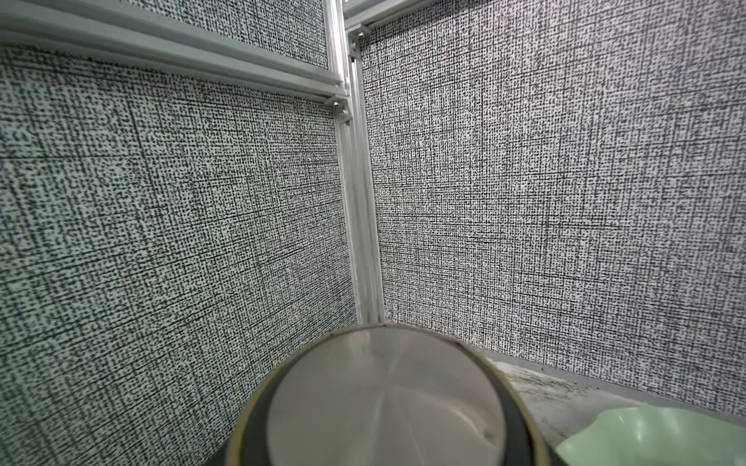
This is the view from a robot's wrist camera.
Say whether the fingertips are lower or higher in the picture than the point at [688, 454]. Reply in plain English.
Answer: The fingertips are higher in the picture.
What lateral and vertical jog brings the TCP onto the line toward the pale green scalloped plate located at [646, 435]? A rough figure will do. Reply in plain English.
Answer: 21 cm to the right and 13 cm down, then it's aligned.
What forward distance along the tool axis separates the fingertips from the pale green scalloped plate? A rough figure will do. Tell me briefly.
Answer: It's 5 cm.
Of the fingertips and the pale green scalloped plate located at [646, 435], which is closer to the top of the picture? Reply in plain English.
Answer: The fingertips are closer to the top edge than the pale green scalloped plate located at [646, 435].
